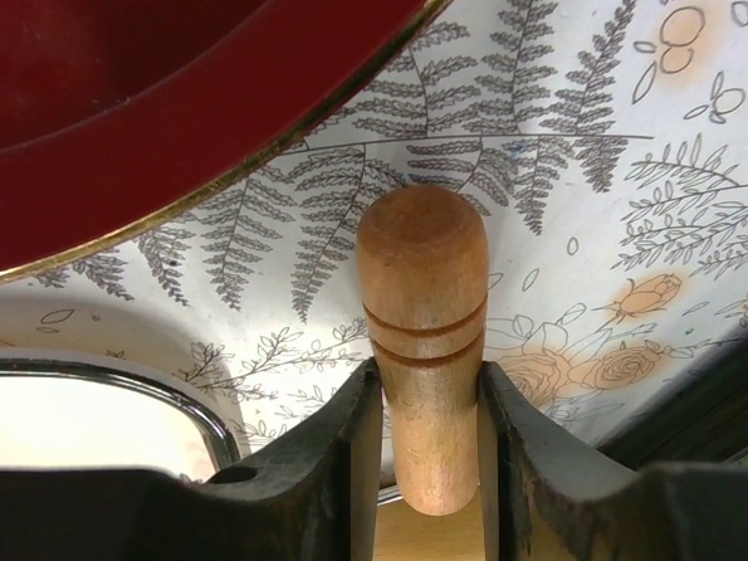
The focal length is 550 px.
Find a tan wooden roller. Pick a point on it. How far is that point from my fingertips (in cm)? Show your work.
Where the fingertips would meet: pixel (429, 370), depth ~ 14.9 cm
Tan wooden roller: pixel (421, 234), depth ~ 10.7 cm
Forward = object depth - fingertip depth = 10.7 - 14.9 = -4.2 cm
Right of the fingertips ~ -0.1 cm
Down from the fingertips ~ -3.2 cm
Straight-line distance = sqrt(forward**2 + right**2 + down**2) = sqrt((-4.2)**2 + (-0.1)**2 + (-3.2)**2) = 5.3 cm
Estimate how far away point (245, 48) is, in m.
0.083
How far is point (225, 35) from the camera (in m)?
0.086
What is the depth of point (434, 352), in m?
0.122
